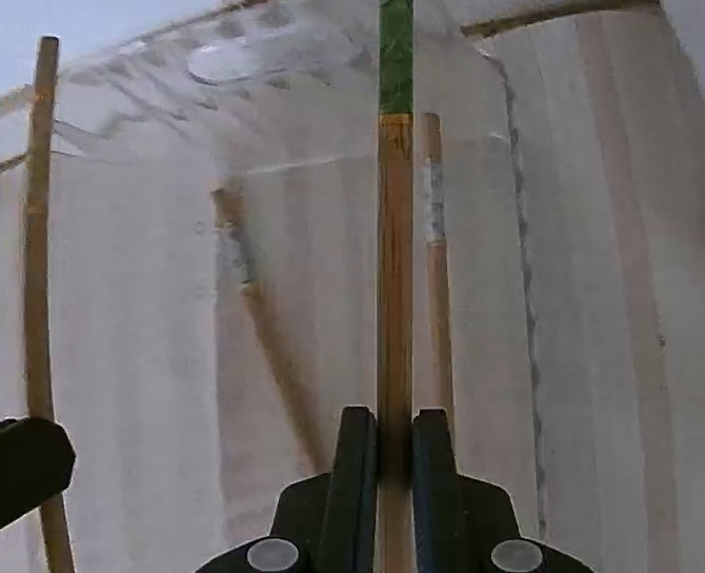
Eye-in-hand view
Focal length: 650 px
<question>Which one is closer to the lens, the point at (693, 451) or the point at (393, 343), in this image?</question>
<answer>The point at (393, 343)</answer>
<question>Which is at a greater distance from the camera, the point at (63, 340) or the point at (459, 34)?</question>
<answer>The point at (63, 340)</answer>
<question>In this picture, how far from the camera is the point at (369, 214)? (in centimeters)</question>
<answer>27.4 cm</answer>
<question>From the camera, how far is the point at (640, 146)? (in centimeters)</question>
<answer>23.7 cm</answer>
<question>please estimate depth for the point at (471, 274)
(in centimeters)</question>
<answer>25.5 cm</answer>
